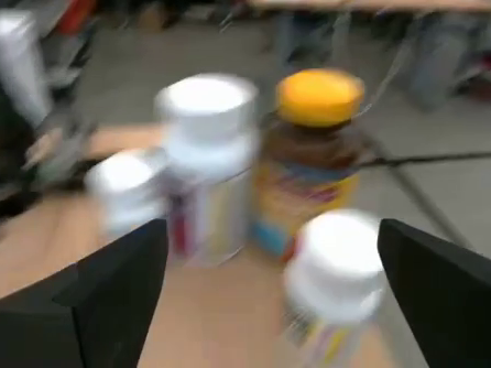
Operator: How would you describe where the small white bottle @ [336, 267] is, relative to the fingers, on all three gripper axes? No need to be exact. Write numbers in words.
Robot: right one inch; down two inches; forward two inches
